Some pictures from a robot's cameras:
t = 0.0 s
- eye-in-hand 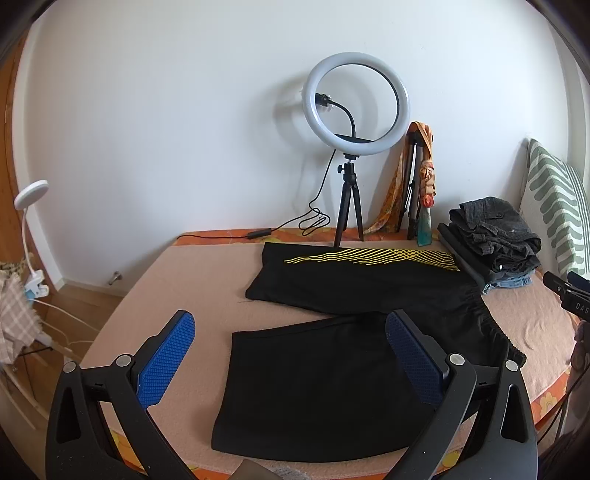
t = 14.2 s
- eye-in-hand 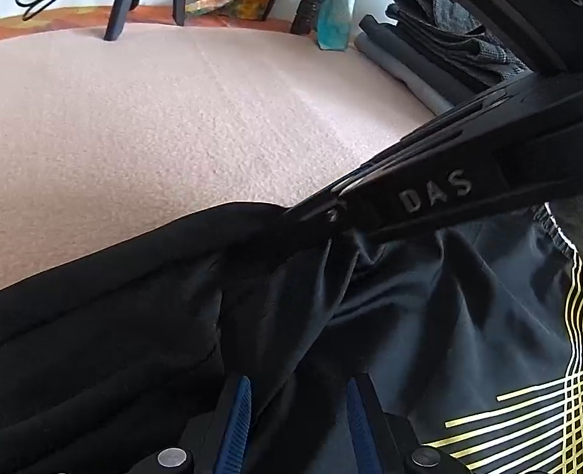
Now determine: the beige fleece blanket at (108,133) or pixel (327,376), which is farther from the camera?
Of the beige fleece blanket at (108,133) and pixel (327,376), the one with the larger depth is the beige fleece blanket at (108,133).
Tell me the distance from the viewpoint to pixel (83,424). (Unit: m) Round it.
The camera sees pixel (83,424) at a depth of 0.09m.
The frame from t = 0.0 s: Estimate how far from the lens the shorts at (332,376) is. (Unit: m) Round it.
The shorts at (332,376) appears at a camera distance of 0.27m.
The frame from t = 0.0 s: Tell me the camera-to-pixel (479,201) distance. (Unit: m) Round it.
Looking through the camera, pixel (479,201) is about 0.48m away.
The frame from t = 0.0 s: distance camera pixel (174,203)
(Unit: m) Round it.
Measured from the camera, pixel (174,203) is 0.67m away.
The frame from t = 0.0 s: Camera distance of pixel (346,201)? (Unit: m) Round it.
Looking through the camera, pixel (346,201) is about 0.54m away.
